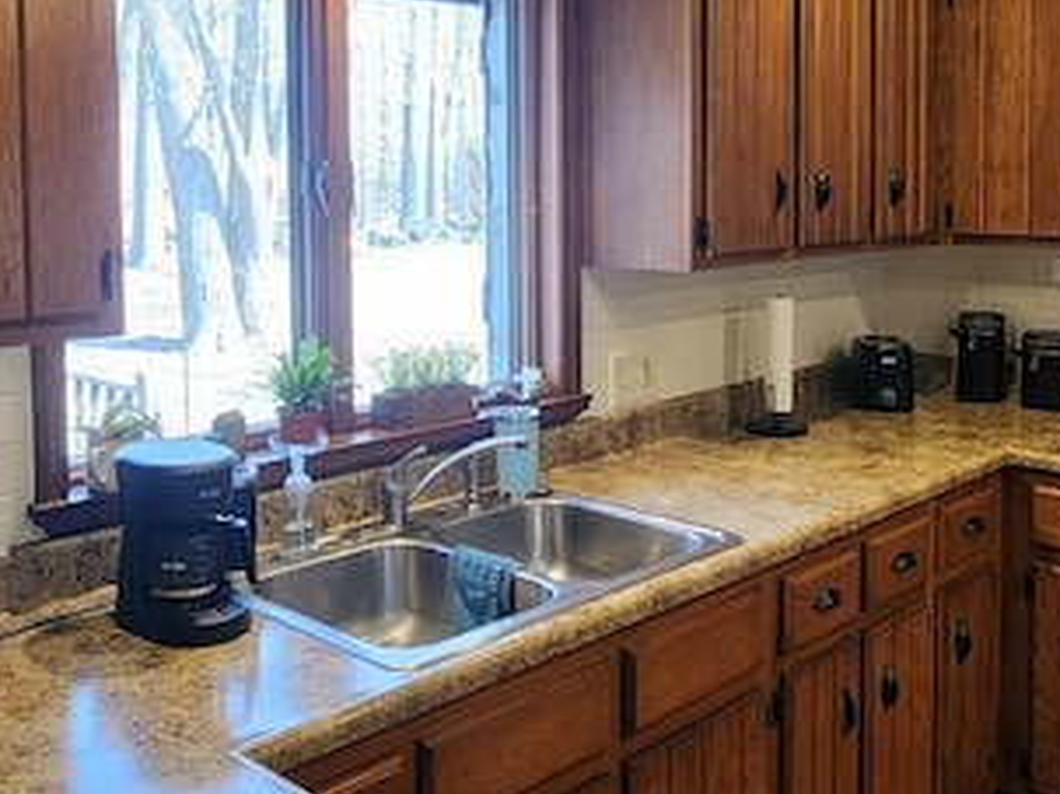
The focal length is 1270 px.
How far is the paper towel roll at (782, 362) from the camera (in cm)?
320.3
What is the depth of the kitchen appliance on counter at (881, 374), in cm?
345.5
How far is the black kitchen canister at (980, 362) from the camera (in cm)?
355.1
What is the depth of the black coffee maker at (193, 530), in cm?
185.3
